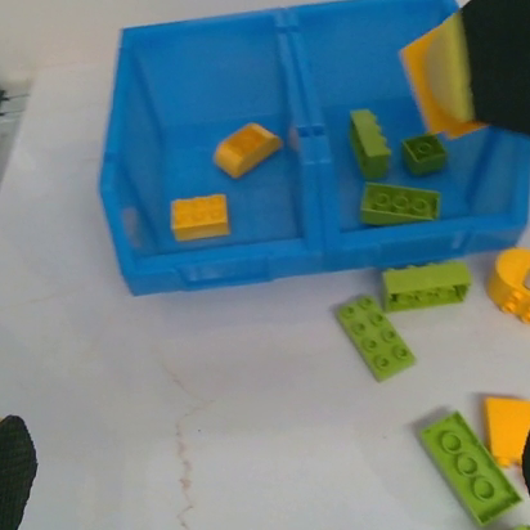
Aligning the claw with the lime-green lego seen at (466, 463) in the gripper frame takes one hundred twenty-five millimetres right and one hundred ninety millimetres down.
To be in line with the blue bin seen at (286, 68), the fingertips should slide ten millimetres right.
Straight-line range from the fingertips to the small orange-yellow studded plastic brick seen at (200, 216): three hundred sixty millimetres.
